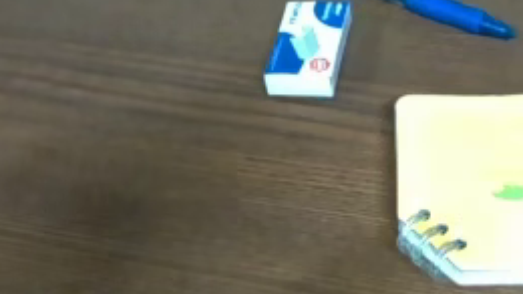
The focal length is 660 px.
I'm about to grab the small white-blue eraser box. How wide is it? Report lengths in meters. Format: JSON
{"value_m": 0.031}
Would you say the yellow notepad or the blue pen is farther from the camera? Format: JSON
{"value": "blue pen"}
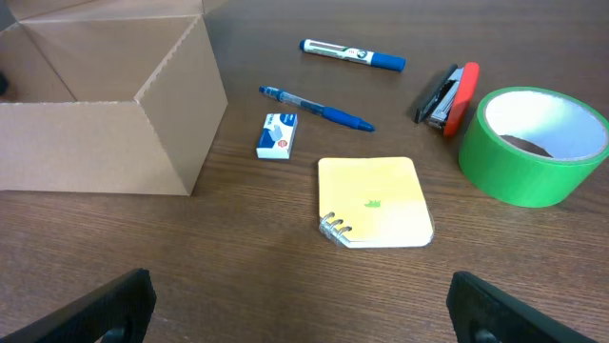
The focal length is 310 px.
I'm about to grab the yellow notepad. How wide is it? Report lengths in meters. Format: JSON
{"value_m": 0.080}
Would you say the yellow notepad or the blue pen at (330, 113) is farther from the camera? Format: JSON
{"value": "blue pen"}
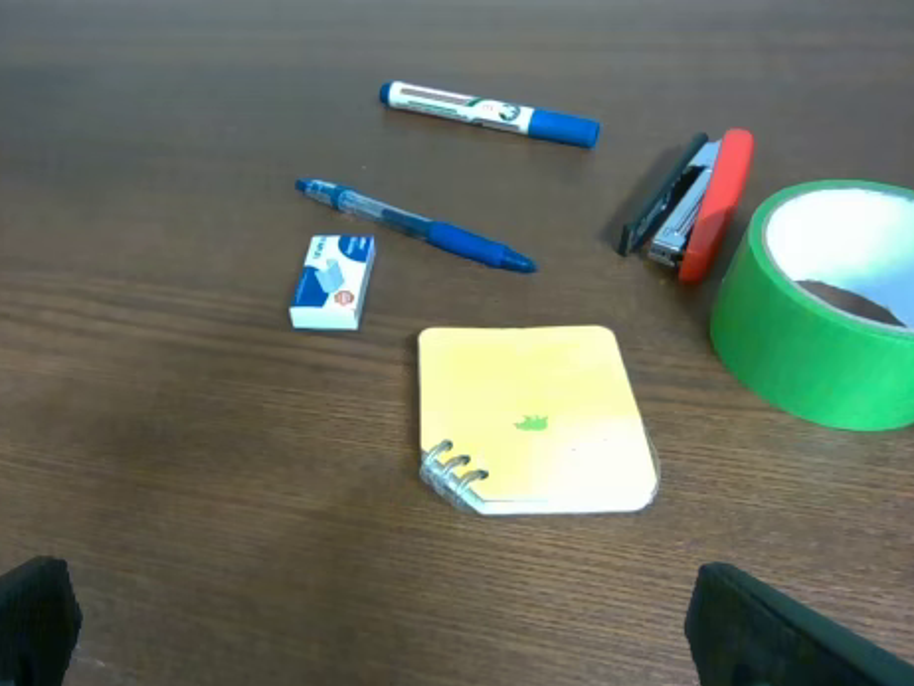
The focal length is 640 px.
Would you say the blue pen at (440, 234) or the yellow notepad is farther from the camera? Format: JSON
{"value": "blue pen"}
